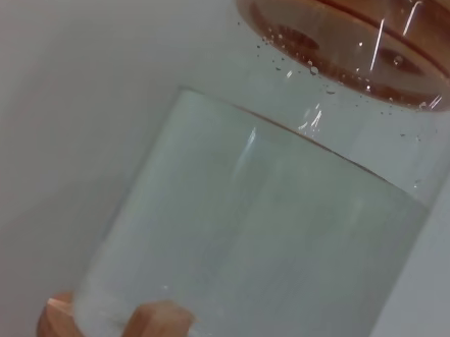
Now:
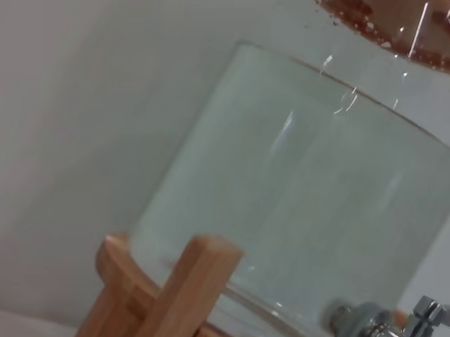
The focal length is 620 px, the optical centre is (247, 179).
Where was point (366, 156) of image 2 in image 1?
[319, 204]
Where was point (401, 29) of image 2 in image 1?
[348, 64]
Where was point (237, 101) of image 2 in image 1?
[181, 151]
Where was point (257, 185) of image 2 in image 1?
[207, 240]
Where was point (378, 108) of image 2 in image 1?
[328, 154]
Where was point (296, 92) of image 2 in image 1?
[242, 140]
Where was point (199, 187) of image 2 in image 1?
[145, 244]
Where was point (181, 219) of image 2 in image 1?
[127, 279]
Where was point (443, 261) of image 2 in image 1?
[406, 285]
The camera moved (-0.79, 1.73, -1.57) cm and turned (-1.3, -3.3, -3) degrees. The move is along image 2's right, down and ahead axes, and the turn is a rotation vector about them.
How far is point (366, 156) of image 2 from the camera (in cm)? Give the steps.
In image 1: (319, 204)
Lens distortion: small
Corrected for the turn = (319, 204) rotated by (1.3, 3.3, 3) degrees = (354, 195)
Disparity in y = 195 - 156 = 39 px
Pixels from centre = 195 - 179 = 16 px
Depth = (focal length · move down - pixels from centre · move ahead) / disparity = (620 · 1.73 - 16 · (-1.57)) / 39 = (1072.6 - (-25.12)) / 39 = 1097.72 / 39 = 28.1 cm
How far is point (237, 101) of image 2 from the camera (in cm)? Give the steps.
In image 1: (181, 151)
Lens distortion: small
Corrected for the turn = (181, 151) rotated by (1.3, 3.3, 3) degrees = (219, 135)
Disparity in y = 135 - 101 = 34 px
Pixels from centre = 135 - 179 = -44 px
Depth = (focal length · move down - pixels from centre · move ahead) / disparity = (620 · 1.73 - (-44) · (-1.57)) / 34 = (1072.6 - 69.08) / 34 = 1003.52 / 34 = 29.5 cm
